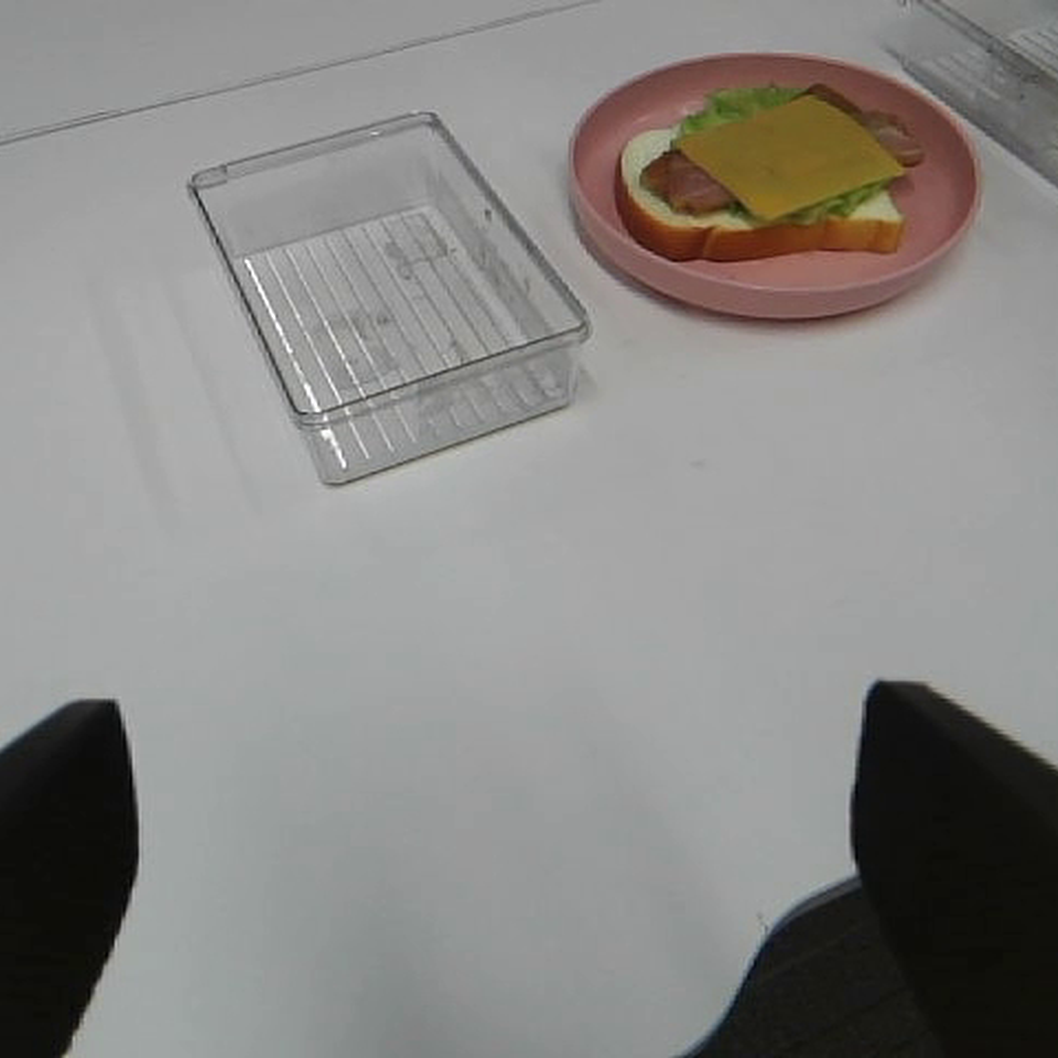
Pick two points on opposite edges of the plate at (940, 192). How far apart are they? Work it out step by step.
Physical size ≈ 20.2 cm
Edges: (571, 186), (979, 186)
Apparent size = 979 - 571 = 408 px
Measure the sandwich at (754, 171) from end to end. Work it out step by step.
Physical size ≈ 15.6 cm
Edges: (617, 178), (918, 164)
Apparent size = √((918 - 617)² + (178 - 164)²) = 301 px
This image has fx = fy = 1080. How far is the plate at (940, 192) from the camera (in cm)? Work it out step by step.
Depth = focal length · physical size / apparent size = 1080 · 20.2 / 408 = 53.5 cm
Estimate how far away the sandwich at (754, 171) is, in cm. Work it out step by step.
Depth = focal length · physical size / apparent size = 1080 · 15.6 / 301 = 56.0 cm
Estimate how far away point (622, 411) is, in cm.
49.3
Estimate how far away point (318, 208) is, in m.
0.58
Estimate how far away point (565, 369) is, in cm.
47.7
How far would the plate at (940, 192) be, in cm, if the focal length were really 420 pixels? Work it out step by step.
Depth = focal length · physical size / apparent size = 420 · 20.2 / 408 = 20.8 cm
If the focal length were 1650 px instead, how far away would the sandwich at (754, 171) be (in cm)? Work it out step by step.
Depth = focal length · physical size / apparent size = 1650 · 15.6 / 301 = 85.5 cm
